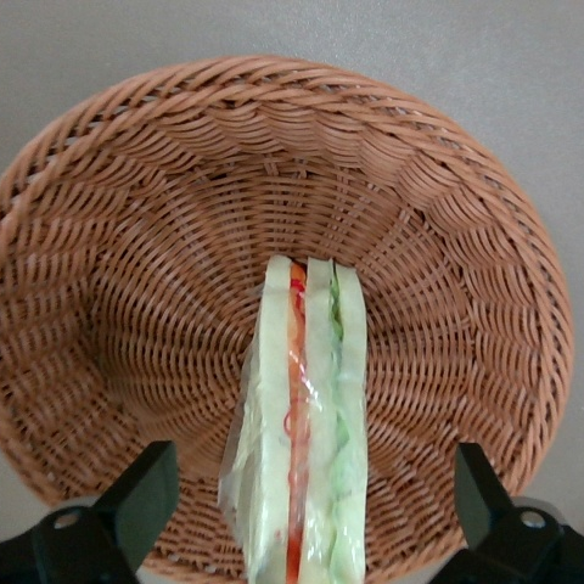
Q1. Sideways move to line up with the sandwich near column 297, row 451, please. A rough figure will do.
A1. left 1 centimetre

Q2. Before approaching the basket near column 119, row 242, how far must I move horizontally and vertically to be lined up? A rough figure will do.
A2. left 11 centimetres / up 7 centimetres

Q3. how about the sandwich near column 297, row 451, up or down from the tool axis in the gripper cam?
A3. down

